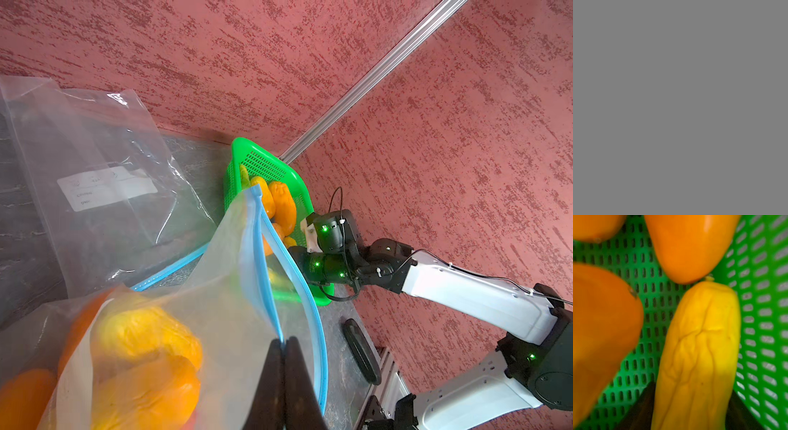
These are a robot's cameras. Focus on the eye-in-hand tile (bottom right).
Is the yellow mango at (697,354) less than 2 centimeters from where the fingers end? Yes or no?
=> no
